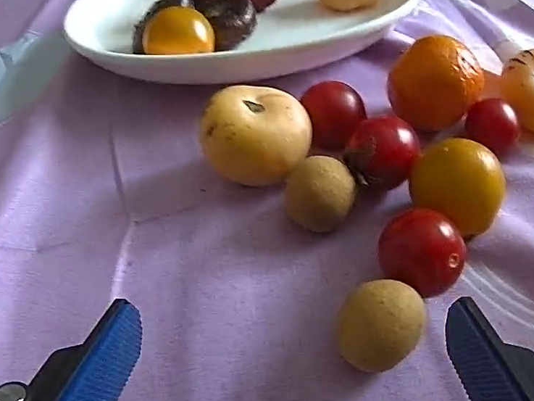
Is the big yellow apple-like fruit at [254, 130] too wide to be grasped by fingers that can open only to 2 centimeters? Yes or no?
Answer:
Yes.
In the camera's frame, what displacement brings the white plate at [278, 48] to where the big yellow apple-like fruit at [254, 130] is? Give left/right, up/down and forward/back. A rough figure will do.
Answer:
1 centimeter left, 4 centimeters down, 4 centimeters back.
